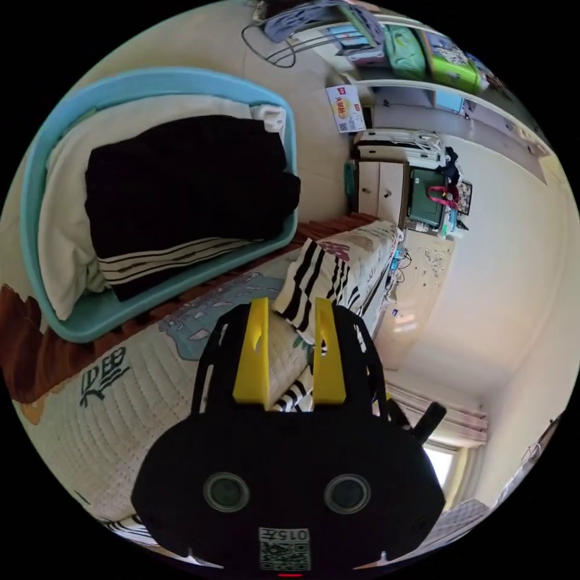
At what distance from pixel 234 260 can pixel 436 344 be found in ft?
7.95

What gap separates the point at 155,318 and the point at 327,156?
1186 millimetres

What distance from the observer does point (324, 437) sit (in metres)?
0.04

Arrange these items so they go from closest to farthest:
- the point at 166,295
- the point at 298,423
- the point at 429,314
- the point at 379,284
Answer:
the point at 298,423
the point at 166,295
the point at 379,284
the point at 429,314

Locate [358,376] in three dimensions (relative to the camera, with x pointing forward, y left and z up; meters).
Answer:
(0.068, -0.030, -0.036)

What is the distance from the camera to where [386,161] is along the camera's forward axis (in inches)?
35.07

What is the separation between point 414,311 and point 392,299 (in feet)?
1.71

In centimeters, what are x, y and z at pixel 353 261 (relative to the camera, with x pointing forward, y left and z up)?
(36.2, -13.8, 7.8)

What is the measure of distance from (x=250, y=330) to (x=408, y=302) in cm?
202.6

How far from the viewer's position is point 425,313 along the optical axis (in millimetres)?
1568

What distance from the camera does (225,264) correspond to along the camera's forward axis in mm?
257

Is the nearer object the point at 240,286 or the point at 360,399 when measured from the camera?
the point at 360,399

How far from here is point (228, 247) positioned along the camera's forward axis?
0.28m

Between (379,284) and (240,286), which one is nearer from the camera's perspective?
(240,286)

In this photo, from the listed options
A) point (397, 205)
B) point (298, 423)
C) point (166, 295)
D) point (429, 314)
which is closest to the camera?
point (298, 423)

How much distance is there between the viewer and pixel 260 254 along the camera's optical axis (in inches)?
12.45

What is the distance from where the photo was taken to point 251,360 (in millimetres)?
76

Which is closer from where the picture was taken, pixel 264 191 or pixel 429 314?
pixel 264 191

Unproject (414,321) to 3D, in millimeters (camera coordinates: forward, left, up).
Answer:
(1681, -1444, -299)

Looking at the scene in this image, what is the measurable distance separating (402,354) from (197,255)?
251.6cm

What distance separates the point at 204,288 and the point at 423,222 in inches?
66.01

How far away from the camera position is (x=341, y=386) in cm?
6.4

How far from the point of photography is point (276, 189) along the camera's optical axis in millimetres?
285
